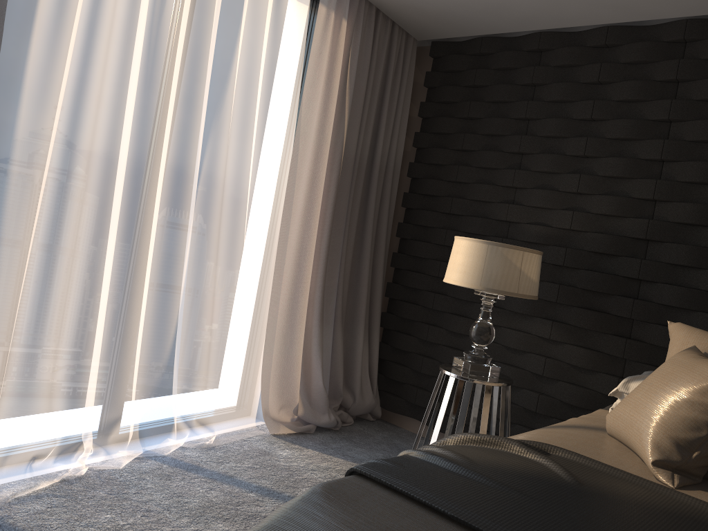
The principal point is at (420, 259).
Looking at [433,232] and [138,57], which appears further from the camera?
[433,232]

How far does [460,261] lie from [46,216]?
5.48ft

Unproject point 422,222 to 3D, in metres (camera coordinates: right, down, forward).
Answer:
(0.01, -0.23, 3.85)

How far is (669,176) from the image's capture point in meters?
2.98

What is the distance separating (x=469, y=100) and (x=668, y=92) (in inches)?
47.1

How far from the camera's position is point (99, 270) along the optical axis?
2.35m

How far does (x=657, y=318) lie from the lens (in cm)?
294

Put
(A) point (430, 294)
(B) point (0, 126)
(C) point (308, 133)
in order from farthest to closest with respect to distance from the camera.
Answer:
1. (A) point (430, 294)
2. (C) point (308, 133)
3. (B) point (0, 126)

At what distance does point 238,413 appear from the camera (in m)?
3.24

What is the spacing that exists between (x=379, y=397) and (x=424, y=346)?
0.48 meters

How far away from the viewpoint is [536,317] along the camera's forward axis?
3332 mm

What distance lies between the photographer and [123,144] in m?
2.34

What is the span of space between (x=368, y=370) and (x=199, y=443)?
3.71 ft

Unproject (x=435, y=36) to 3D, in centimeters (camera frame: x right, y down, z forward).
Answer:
(9, -142, 388)

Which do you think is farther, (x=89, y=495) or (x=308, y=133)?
(x=308, y=133)

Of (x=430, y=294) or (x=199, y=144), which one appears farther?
(x=430, y=294)

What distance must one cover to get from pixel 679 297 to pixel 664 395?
1.12m

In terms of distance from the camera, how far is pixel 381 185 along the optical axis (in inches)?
153

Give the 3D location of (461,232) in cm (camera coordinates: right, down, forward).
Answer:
(25, -16, 368)

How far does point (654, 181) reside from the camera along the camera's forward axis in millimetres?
2991

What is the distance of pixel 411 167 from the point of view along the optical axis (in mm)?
3955

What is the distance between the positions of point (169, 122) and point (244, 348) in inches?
49.4

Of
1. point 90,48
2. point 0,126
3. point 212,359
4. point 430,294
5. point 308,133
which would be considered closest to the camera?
point 0,126
